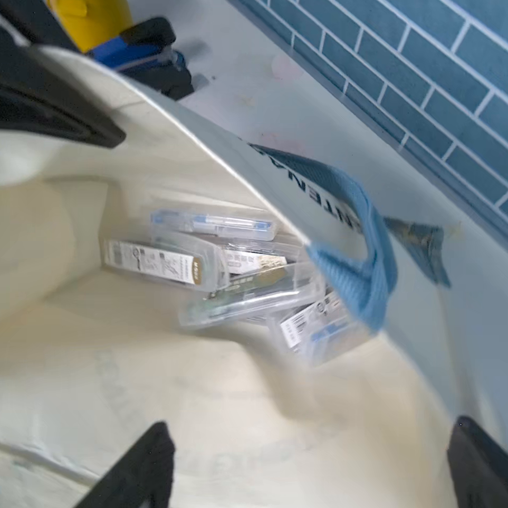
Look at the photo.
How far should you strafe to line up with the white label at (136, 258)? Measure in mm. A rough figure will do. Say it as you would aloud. One hundred fifty-one millimetres to the left.
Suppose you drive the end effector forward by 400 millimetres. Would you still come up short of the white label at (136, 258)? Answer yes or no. No.
